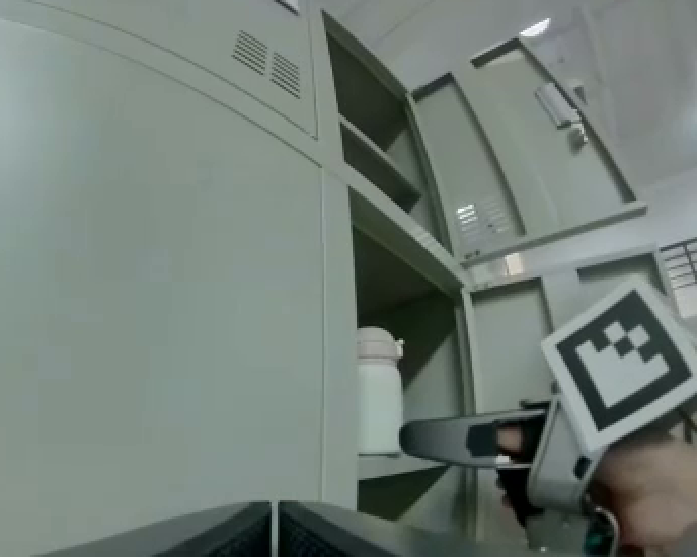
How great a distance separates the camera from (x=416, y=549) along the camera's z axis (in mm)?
61

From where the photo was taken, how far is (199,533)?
0.059 meters

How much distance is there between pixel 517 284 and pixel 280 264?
347mm

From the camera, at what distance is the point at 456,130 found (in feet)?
1.805

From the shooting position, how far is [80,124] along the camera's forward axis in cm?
10.2

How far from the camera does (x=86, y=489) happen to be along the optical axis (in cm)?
5.7

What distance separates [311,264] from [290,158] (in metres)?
0.081

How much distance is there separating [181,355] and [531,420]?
0.182 meters

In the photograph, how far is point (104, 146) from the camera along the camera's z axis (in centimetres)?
10.8

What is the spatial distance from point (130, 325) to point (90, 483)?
0.058 meters

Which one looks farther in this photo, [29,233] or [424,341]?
[424,341]

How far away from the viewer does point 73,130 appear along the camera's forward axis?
9.8 cm

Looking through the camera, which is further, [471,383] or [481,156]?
[481,156]

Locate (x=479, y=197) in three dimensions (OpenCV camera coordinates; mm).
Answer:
(199, -126, 478)

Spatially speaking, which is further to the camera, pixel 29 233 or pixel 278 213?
pixel 278 213

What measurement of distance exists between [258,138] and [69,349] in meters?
0.169

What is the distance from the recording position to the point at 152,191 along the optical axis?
12.0cm

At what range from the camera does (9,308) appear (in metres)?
0.060

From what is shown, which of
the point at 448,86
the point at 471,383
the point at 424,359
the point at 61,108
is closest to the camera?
the point at 61,108

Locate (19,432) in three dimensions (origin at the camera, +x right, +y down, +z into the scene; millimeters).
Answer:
(-96, 42, 49)

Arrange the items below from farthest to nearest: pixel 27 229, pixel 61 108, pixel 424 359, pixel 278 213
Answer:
pixel 424 359 → pixel 278 213 → pixel 61 108 → pixel 27 229

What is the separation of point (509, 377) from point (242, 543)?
0.377 metres

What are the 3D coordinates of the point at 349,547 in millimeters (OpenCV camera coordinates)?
(4, 68, 61)
